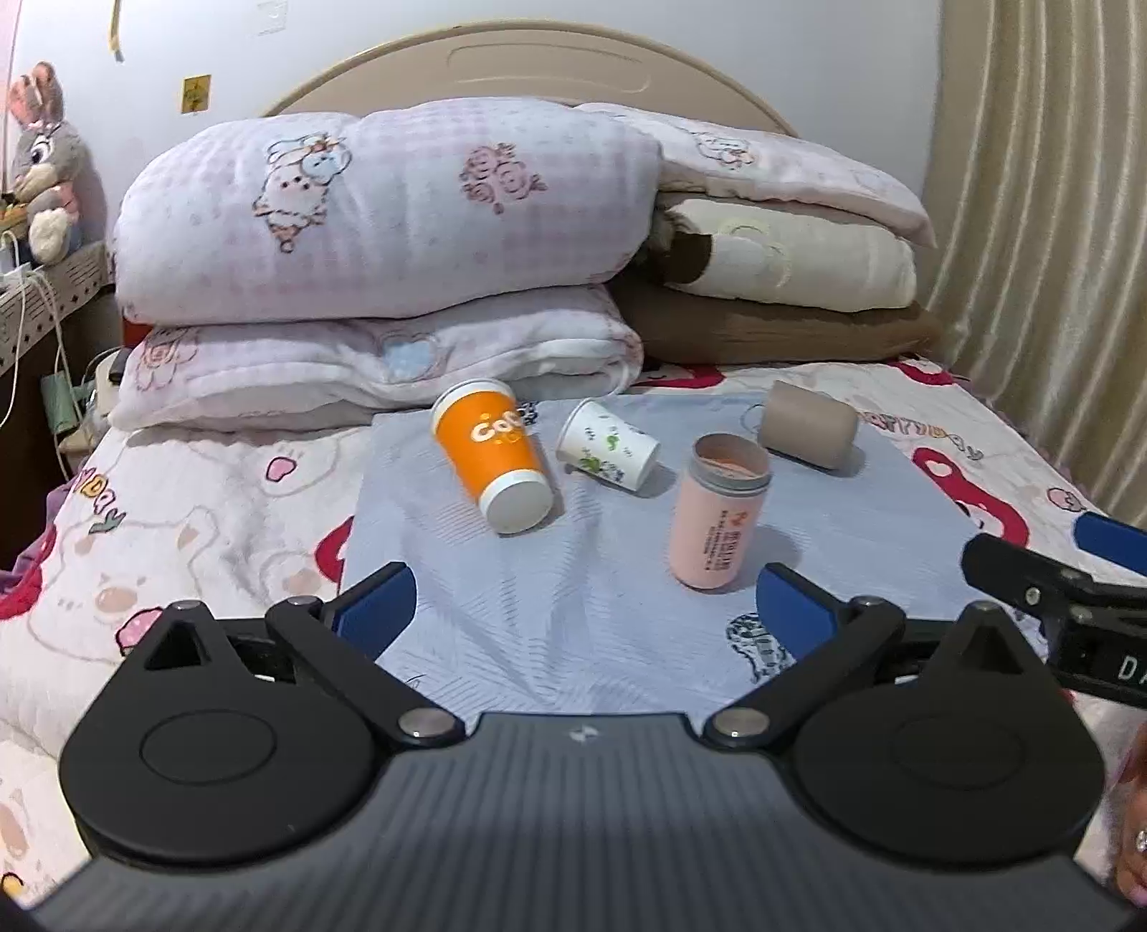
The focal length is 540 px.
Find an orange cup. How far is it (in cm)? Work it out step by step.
Pixel: (475, 422)
Edges: (457, 472), (529, 440)
Span in pixels = √((529 - 457)² + (472 - 440)²) = 79 px
Real span ≈ 6.6 cm
Distance from the camera = focal length · real span / span in pixels = 540 · 6.6 / 79 = 45.1 cm
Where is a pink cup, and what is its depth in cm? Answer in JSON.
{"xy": [722, 490], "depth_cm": 33.7}
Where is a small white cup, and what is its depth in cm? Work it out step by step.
Pixel: (607, 448)
Edges: (565, 424), (650, 470)
Span in pixels = √((650 - 565)² + (470 - 424)²) = 97 px
Real span ≈ 8.7 cm
Distance from the camera = focal length · real span / span in pixels = 540 · 8.7 / 97 = 48.4 cm
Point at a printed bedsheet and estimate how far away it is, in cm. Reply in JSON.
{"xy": [233, 522], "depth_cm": 38.5}
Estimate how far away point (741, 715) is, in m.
0.061
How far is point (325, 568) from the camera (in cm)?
40.5
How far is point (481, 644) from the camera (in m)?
0.336
